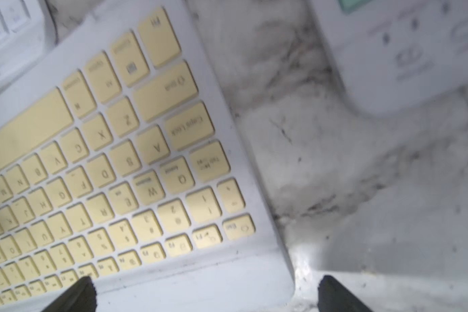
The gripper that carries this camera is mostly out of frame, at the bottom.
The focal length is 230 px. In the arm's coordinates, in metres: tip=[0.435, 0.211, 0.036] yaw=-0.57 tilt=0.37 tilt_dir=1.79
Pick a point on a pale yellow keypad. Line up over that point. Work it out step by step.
Pale yellow keypad: at (130, 63)
Where the gripper would land: (221, 260)
Error right in the image ≈ -0.046 m
Error up in the image ≈ 0.090 m
Image right, in the arm's axes = (cos(yaw), sin(yaw)) = (cos(-0.57), sin(-0.57)) = (0.842, -0.540)
Image up, in the arm's axes = (-sin(yaw), cos(yaw)) = (0.540, 0.842)
Move = error right · image right + error up · image up = -0.046 · (0.842, -0.540) + 0.090 · (0.540, 0.842) = (0.010, 0.101) m
Target = tip + move = (0.435, 0.211) + (0.010, 0.101) = (0.445, 0.312) m
Distance to move = √(0.010² + 0.101²) = 0.101 m
Lined up before moving (within 0.02 m)? 0.101 ≥ 0.02, so no
